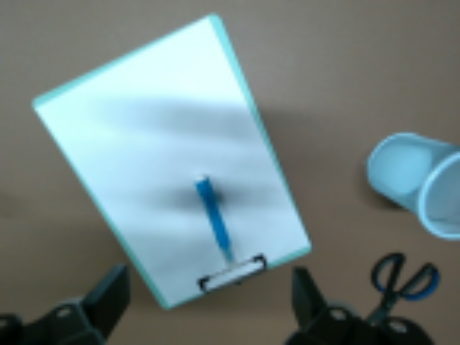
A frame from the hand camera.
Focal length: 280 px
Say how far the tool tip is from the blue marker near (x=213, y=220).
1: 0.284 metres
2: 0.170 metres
2

